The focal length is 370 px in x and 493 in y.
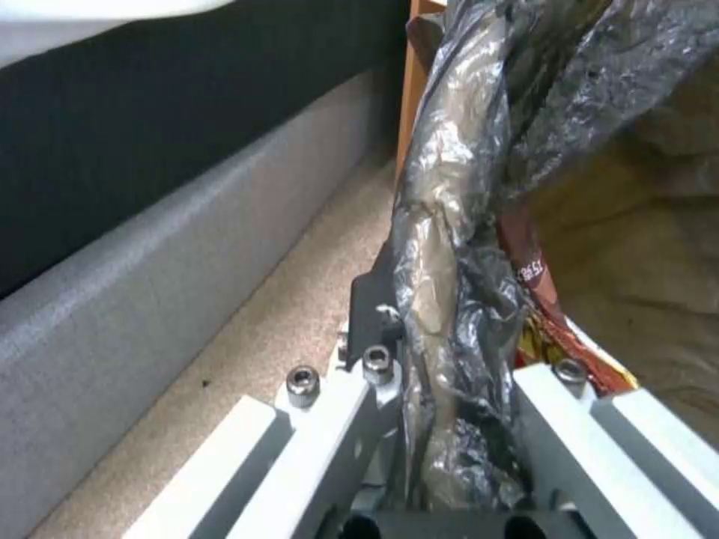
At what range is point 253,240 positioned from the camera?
1.341ft

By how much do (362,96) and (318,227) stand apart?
0.151 meters

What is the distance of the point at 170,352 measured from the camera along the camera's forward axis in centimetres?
35.7

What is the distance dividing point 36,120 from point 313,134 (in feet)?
0.864

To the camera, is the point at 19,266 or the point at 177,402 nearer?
the point at 19,266

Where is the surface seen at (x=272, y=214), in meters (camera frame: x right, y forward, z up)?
(-0.099, 0.422, 0.050)

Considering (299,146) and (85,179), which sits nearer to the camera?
(85,179)

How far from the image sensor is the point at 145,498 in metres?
0.324

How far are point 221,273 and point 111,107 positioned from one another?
15.3cm

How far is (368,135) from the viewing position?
0.560m

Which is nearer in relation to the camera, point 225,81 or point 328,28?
point 225,81

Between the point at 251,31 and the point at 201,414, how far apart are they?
0.281 meters

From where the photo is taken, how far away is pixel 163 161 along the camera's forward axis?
0.307m

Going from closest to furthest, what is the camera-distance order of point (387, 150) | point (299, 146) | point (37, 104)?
point (37, 104)
point (299, 146)
point (387, 150)

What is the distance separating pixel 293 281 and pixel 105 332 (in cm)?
21.0

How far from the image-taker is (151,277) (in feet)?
1.022

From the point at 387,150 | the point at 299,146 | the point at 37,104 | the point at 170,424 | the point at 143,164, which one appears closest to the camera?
the point at 37,104

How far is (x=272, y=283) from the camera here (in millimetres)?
457

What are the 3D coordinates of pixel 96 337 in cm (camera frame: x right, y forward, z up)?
(-20.8, 28.6, -3.9)

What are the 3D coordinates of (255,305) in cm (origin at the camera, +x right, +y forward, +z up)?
(-12.3, 43.6, -3.0)

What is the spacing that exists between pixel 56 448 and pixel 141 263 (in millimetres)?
129

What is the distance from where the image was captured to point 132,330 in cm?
31.2

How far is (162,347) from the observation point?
0.346 m
